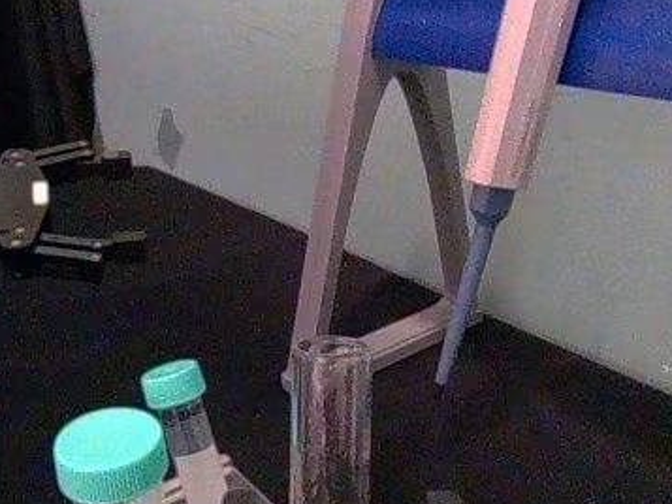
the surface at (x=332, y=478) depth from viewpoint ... 5.5 inches.
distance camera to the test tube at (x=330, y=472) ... 5.4 inches.
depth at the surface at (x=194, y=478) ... 10.5 inches.
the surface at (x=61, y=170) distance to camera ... 18.1 inches.
